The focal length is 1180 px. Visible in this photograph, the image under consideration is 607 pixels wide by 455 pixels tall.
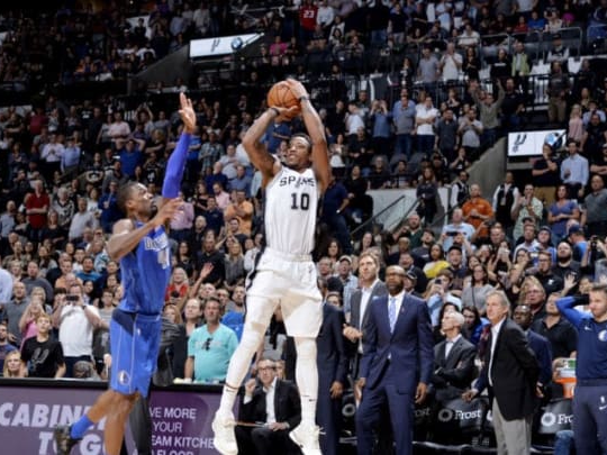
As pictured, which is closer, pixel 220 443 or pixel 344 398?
pixel 220 443

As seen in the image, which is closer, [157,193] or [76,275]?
[76,275]

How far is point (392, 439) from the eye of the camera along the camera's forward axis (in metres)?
11.6

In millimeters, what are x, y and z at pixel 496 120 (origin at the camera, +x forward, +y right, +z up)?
(20251, 3302, 1830)

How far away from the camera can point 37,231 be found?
72.7 feet

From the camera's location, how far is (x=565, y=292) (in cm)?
1240

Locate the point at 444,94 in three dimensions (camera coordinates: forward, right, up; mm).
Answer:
(21284, 2542, 2390)

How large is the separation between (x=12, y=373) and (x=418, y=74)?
10.9m

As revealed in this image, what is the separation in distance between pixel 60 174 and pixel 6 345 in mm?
9248

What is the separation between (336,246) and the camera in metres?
16.6

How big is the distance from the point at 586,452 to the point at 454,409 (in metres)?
1.73

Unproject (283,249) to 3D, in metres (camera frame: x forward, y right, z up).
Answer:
(8.60, -0.14, -0.16)

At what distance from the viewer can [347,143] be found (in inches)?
815

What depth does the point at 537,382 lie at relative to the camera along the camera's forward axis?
1097 cm

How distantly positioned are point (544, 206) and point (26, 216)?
33.2 feet

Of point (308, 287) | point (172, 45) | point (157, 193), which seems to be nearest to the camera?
point (308, 287)

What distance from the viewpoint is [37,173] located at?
23968 millimetres

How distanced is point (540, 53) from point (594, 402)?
12357 mm

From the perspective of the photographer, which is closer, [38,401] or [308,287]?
[308,287]

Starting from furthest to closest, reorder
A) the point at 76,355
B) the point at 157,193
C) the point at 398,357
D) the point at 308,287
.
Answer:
1. the point at 157,193
2. the point at 76,355
3. the point at 398,357
4. the point at 308,287

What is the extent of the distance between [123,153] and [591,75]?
8.96 m

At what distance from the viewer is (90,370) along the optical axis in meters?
13.8

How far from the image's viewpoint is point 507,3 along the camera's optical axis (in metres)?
23.8
